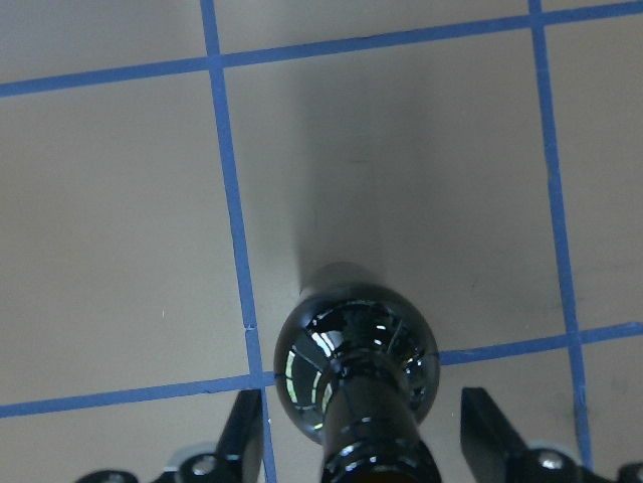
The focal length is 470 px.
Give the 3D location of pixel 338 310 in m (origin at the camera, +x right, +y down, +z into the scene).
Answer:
(0.006, 0.028, 0.198)

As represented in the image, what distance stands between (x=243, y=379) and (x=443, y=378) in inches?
5.97

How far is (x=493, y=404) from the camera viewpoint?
0.461 ft

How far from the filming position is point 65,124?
34.3cm

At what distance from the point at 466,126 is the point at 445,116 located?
0.017m

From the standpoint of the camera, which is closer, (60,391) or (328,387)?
(328,387)

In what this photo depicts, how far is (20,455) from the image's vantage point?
1.158ft

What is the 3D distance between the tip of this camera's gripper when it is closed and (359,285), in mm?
63

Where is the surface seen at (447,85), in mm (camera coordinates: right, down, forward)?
(91, -117, 345)

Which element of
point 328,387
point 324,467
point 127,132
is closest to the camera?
point 324,467

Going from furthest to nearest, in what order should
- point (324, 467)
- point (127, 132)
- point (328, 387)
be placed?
1. point (127, 132)
2. point (328, 387)
3. point (324, 467)

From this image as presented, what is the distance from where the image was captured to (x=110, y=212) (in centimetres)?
34.6

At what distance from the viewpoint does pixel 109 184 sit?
34.5 cm

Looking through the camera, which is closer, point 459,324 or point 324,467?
point 324,467

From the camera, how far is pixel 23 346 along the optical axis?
34.9 centimetres

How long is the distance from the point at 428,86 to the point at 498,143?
68mm

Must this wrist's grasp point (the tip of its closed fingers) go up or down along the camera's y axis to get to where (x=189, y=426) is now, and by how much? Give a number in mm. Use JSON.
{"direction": "down", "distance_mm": 81}

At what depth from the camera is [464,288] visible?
35.2cm

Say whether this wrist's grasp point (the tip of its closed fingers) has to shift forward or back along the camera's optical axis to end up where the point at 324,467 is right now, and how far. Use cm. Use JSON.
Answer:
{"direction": "back", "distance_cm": 4.0}

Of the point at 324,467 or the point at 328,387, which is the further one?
the point at 328,387

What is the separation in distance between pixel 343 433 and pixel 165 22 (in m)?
0.324

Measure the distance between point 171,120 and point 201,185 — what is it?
0.173 ft

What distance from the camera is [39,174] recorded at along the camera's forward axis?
34.4cm

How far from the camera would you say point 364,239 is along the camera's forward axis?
349mm

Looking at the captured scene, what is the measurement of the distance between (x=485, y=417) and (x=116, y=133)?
318 millimetres

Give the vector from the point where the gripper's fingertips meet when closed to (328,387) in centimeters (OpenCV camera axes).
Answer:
(-1.1, -0.5, 0.9)

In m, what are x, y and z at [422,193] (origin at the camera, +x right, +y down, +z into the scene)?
(0.073, -0.037, 0.348)
